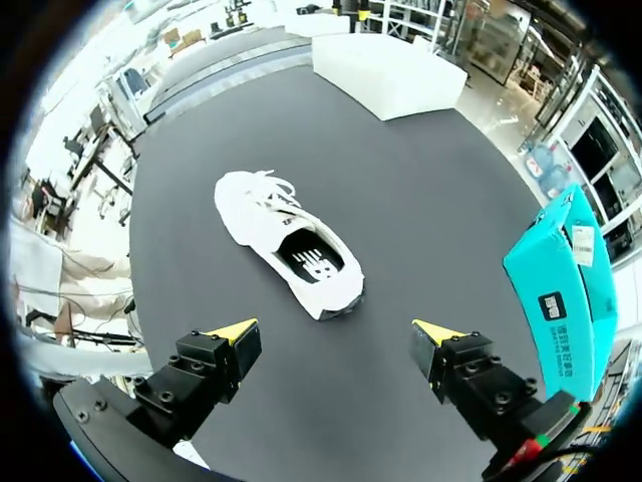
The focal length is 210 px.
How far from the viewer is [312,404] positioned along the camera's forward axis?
0.237 m

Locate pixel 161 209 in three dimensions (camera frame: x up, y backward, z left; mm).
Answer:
(85, -346, 392)

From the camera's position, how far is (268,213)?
24.5 centimetres

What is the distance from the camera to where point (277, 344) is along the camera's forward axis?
10.52 inches

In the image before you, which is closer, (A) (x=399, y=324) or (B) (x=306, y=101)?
(A) (x=399, y=324)

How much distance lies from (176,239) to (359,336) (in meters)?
0.371

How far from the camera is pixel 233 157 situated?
38.8 centimetres

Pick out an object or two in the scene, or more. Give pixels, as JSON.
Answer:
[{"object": "insole", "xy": [313, 257]}]

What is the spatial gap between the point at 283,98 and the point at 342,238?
1.482 feet

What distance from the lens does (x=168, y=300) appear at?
0.918 ft

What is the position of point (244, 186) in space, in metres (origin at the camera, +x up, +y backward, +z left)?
(0.089, -0.280, 0.135)

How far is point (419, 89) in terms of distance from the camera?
36.9 cm

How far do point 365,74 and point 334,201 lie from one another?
1.076 ft

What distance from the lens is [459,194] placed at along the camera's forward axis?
36.1 cm

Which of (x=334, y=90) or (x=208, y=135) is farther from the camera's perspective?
(x=334, y=90)

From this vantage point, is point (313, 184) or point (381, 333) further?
point (313, 184)

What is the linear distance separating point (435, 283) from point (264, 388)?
30.4cm

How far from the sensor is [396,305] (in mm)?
289
